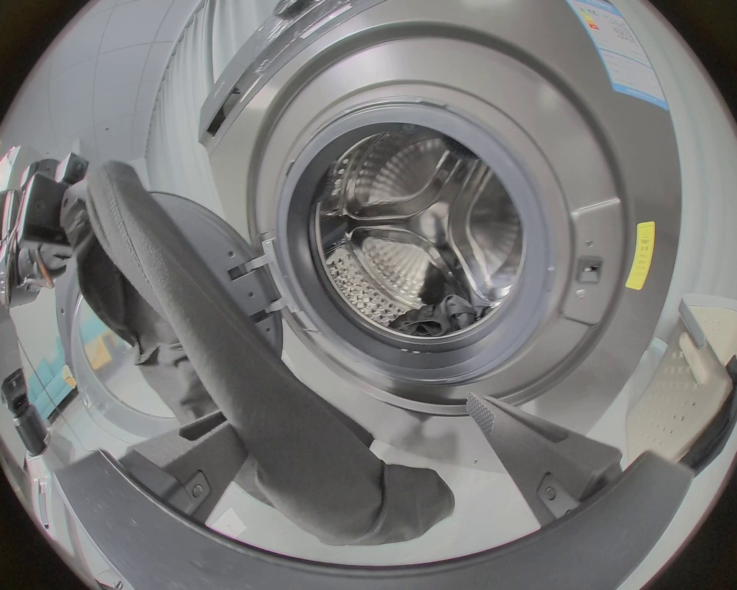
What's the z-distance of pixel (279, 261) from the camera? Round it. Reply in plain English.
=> Along the camera's viewing axis, pixel (279, 261) is 0.29m out.
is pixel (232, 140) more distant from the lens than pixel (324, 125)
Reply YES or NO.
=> YES
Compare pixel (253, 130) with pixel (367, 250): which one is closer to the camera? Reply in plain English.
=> Looking at pixel (253, 130) and pixel (367, 250), what sits nearer the lens is pixel (253, 130).
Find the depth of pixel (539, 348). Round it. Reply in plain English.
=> From the lens, pixel (539, 348) is about 0.16m away.
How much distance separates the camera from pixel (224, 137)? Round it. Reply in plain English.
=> In this image, the depth of pixel (224, 137) is roughly 0.21m.
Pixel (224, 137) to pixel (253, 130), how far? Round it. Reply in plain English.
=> Taking depth into account, pixel (224, 137) and pixel (253, 130) are 0.09m apart.
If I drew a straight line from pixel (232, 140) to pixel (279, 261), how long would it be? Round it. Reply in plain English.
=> Straight-line distance, pixel (232, 140) to pixel (279, 261): 0.20m.
